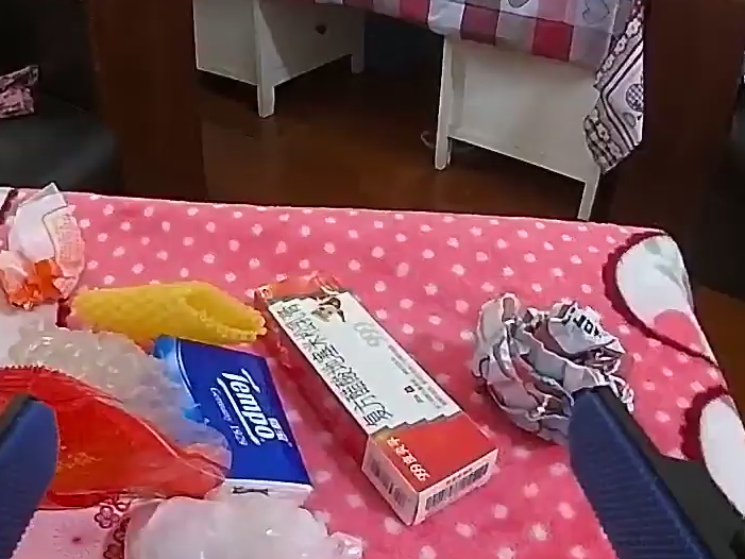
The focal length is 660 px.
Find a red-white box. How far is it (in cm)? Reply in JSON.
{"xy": [419, 447], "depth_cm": 24.3}
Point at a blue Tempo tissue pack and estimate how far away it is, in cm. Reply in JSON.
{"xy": [231, 385], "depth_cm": 26.0}
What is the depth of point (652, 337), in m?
0.305
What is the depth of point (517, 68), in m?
1.282
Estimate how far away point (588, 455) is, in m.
0.100
